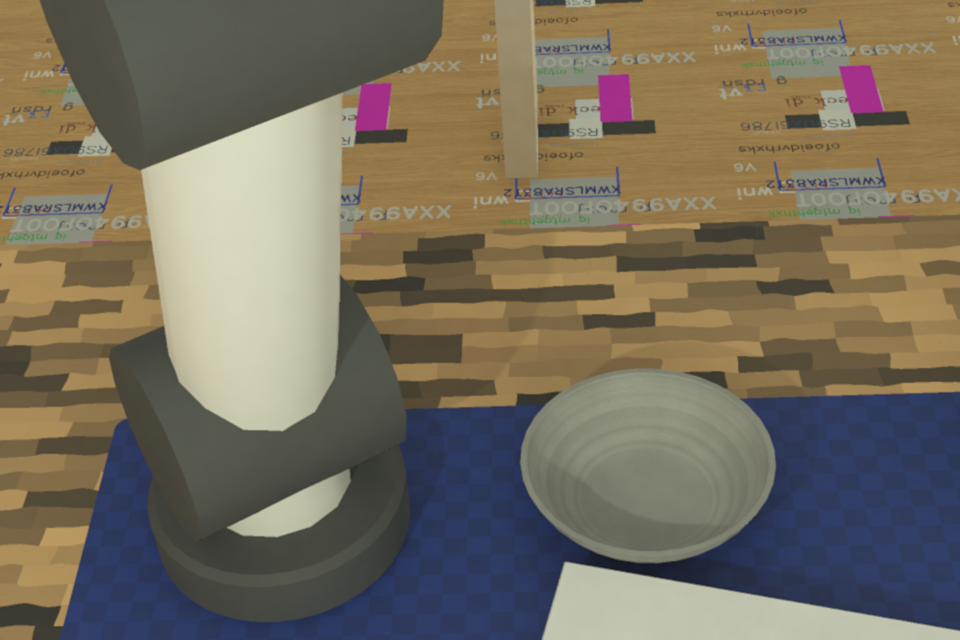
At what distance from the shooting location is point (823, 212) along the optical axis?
2.074 m

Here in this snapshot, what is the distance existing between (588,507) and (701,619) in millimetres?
101

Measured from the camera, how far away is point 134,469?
833 millimetres

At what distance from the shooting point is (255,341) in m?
0.629

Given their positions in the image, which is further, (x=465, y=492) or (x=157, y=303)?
(x=157, y=303)

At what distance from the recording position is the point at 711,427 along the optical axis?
806 mm

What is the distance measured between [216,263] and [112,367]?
0.172 m

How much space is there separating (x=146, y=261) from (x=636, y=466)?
0.345m

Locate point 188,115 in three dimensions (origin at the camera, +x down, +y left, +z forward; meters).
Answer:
(-0.063, 0.090, 0.480)

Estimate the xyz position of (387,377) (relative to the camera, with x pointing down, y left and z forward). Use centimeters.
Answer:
(2.6, 4.2, 71.0)

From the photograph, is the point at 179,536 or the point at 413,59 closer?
the point at 413,59

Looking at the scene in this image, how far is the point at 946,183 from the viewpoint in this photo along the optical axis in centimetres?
210.4

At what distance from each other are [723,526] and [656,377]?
0.303 feet

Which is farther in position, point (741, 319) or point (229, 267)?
point (741, 319)

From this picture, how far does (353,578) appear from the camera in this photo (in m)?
0.747

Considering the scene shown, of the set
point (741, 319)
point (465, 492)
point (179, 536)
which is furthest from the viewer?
point (741, 319)

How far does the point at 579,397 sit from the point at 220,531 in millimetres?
197

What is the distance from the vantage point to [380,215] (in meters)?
2.128

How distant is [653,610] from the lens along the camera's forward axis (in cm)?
71.3

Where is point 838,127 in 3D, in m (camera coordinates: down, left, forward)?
(-0.273, -0.509, 2.212)

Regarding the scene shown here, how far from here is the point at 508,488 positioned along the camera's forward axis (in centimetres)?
80.6

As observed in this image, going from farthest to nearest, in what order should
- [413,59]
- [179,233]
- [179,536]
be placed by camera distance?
1. [179,536]
2. [179,233]
3. [413,59]
